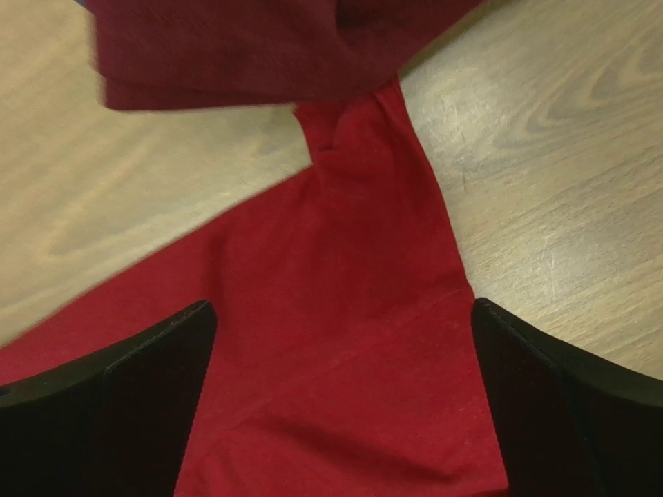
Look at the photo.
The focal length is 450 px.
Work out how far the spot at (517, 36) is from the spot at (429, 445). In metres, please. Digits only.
0.218
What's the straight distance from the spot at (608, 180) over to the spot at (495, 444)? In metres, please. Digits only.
0.152
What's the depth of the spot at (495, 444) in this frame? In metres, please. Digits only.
0.243
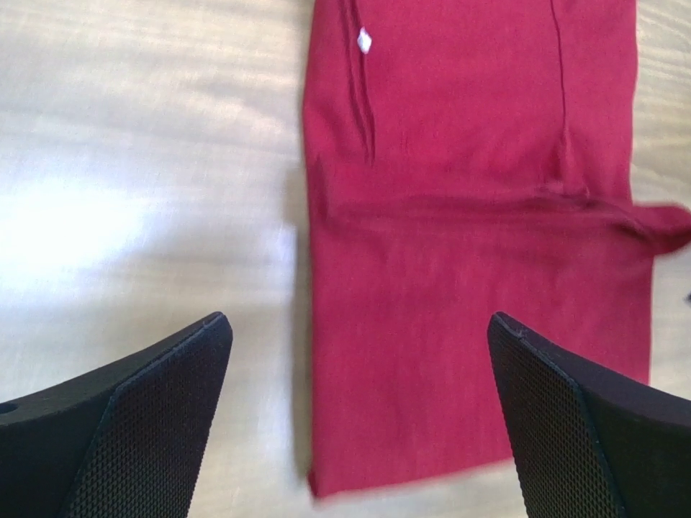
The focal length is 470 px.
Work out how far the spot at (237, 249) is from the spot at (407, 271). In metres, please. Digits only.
0.091
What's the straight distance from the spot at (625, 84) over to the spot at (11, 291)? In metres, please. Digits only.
0.373
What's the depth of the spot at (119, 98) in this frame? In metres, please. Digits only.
0.219
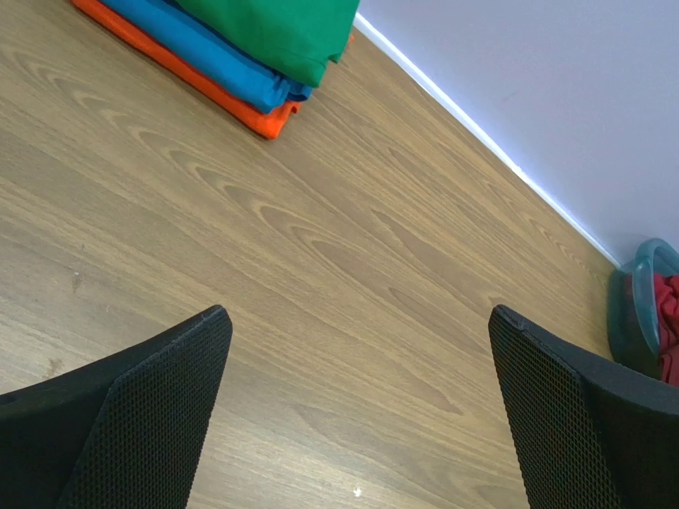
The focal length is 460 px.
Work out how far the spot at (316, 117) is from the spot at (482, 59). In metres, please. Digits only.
0.261
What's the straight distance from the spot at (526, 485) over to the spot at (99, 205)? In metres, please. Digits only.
0.340
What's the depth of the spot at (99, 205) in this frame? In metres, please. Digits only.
0.351
